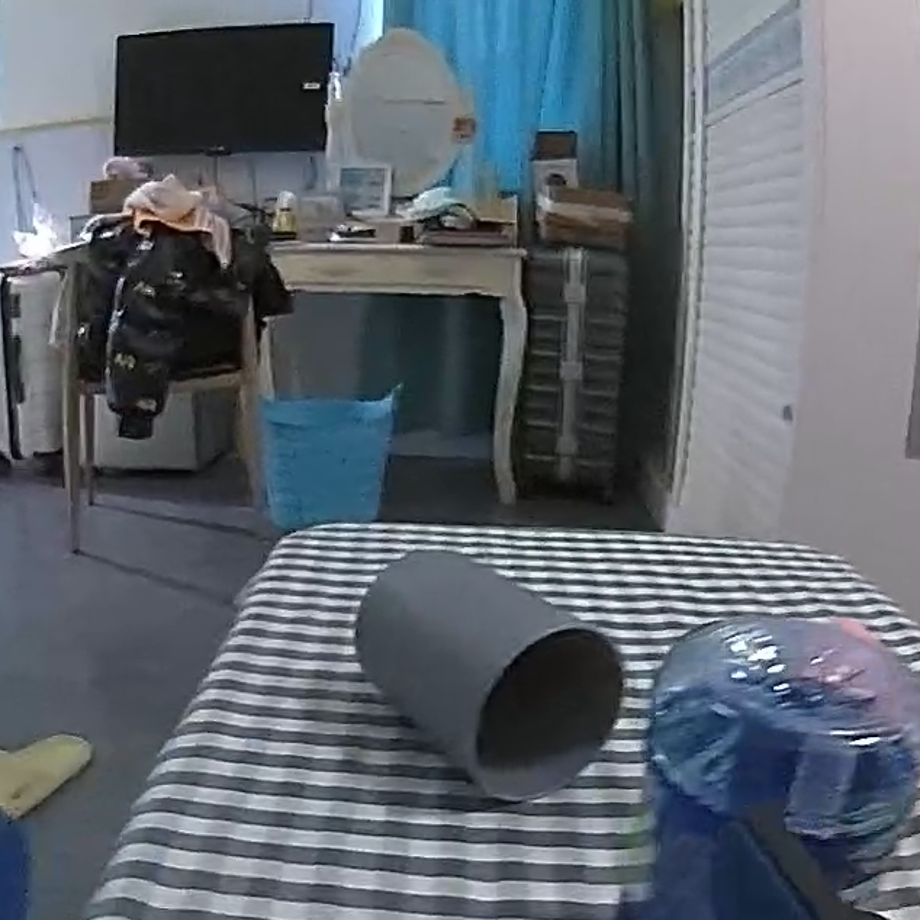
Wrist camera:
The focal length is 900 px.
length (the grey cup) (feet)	0.4
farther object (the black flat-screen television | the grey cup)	black flat-screen television
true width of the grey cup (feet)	0.2
